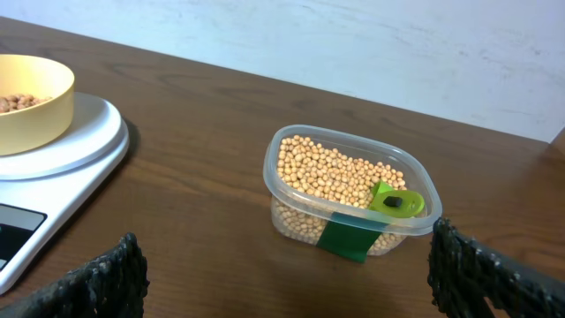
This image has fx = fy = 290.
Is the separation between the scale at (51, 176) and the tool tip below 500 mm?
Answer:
Yes.
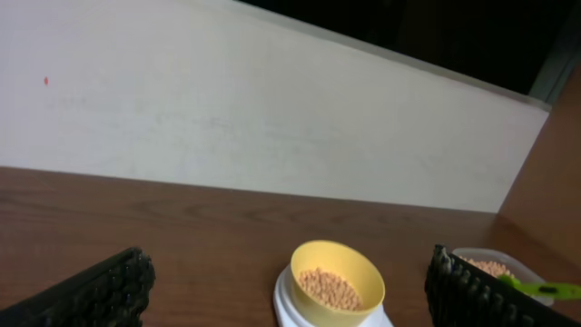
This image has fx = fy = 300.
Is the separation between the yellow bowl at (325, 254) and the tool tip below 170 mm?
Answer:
No.
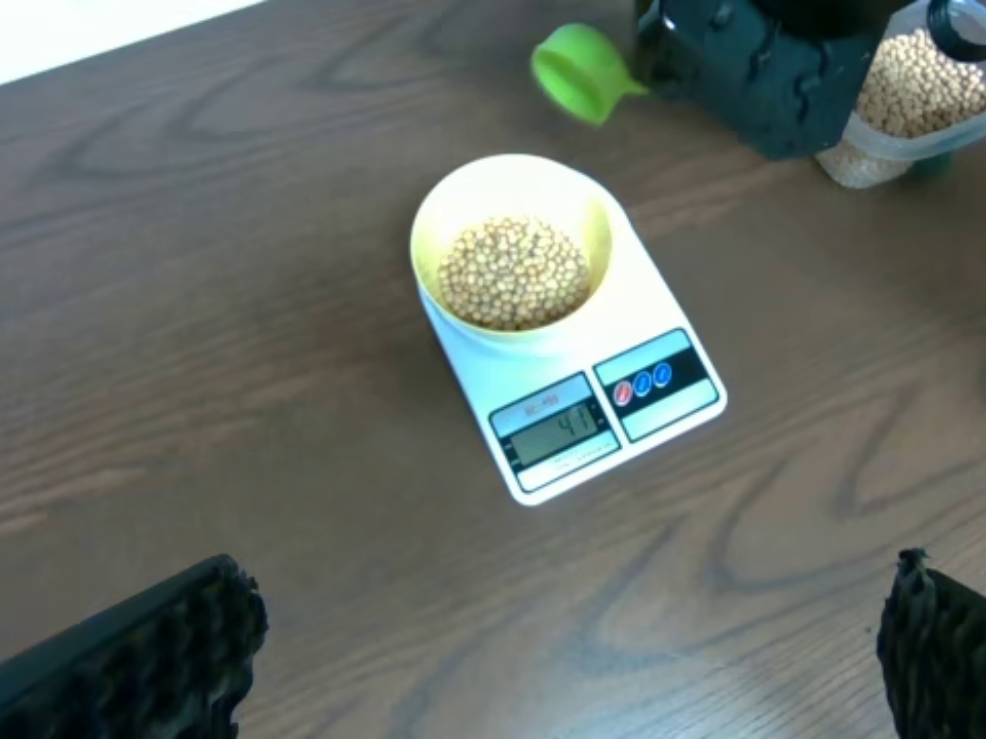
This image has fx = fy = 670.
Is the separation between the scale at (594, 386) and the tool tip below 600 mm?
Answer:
Yes.
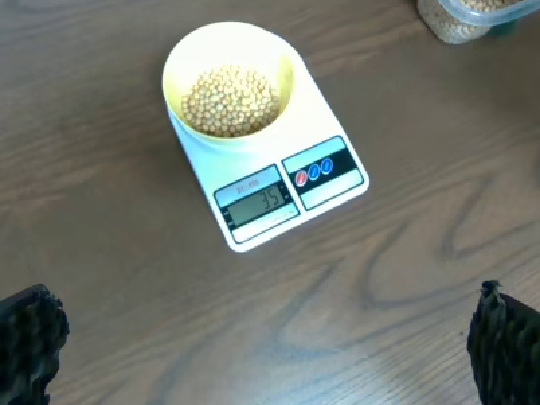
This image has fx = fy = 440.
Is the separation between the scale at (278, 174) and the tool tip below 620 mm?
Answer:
Yes.
